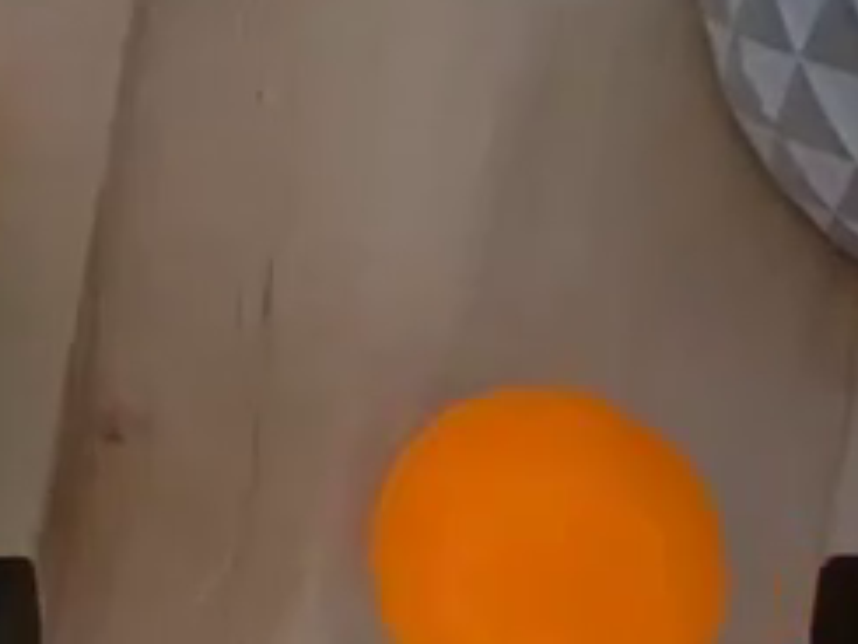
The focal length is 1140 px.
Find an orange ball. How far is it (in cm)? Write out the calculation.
Position in the image: (555, 561)
Edge pixels: (372, 565), (726, 565)
Apparent size = 726 - 372 = 354 px
True size: about 5.2 cm
Depth = focal length * true size / apparent size = 1140 * 5.2 / 354 = 16.7 cm
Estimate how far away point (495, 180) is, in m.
0.200
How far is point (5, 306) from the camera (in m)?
0.196
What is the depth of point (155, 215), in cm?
19.7
